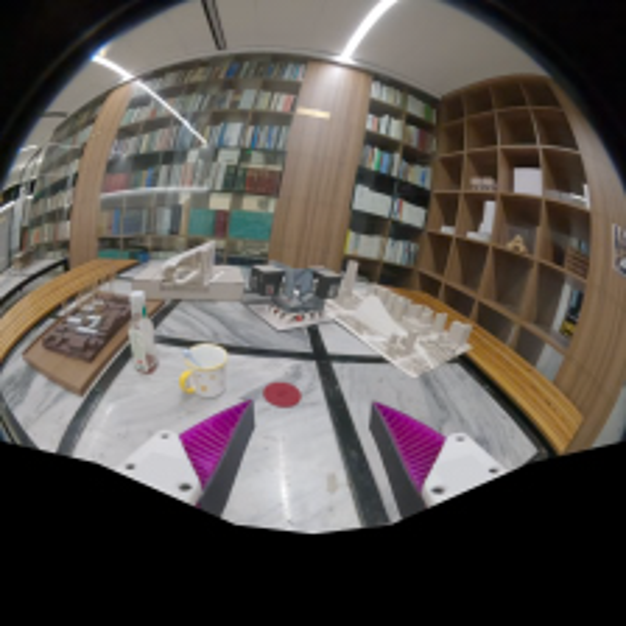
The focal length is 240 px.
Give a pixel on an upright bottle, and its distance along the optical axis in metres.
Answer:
(143, 336), 0.470 metres

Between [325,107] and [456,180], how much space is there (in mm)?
1776

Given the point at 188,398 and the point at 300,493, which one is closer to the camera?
the point at 300,493

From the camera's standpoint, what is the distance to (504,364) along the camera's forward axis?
41.31 inches

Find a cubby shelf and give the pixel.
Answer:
(518,197)

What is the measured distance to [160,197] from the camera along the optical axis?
1996 mm

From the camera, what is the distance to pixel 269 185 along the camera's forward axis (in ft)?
7.14

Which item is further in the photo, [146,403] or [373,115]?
[373,115]

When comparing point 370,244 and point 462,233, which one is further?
point 370,244

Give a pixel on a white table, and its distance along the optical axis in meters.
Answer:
(336,476), 0.360 meters

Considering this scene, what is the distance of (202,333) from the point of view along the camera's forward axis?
74.7 cm

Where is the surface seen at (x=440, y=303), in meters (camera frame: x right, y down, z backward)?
(1.233, -0.087, -2.156)

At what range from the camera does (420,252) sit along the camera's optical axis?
267.5cm

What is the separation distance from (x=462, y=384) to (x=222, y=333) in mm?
837

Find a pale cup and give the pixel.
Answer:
[205, 367]

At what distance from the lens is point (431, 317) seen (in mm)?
1101

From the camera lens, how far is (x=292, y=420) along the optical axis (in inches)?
19.05

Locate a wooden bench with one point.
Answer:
[532, 387]

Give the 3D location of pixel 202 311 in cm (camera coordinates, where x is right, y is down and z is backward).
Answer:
(-43.9, -0.2, -90.1)

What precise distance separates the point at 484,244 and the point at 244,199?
230.3cm

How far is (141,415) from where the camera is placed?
0.38 meters

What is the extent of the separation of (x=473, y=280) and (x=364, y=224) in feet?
4.64
